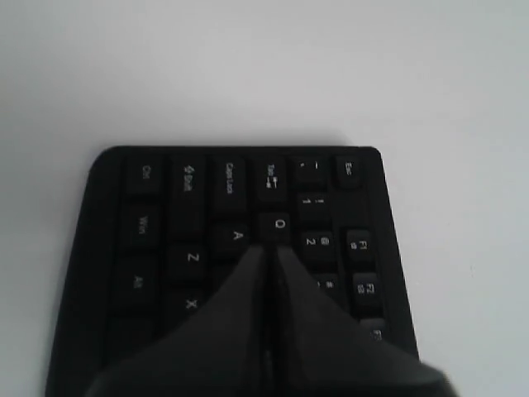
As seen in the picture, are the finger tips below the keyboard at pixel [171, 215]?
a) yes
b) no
a)
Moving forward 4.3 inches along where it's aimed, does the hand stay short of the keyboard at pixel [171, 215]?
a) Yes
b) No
b)
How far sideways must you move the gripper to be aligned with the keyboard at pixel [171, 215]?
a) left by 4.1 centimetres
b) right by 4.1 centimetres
a)
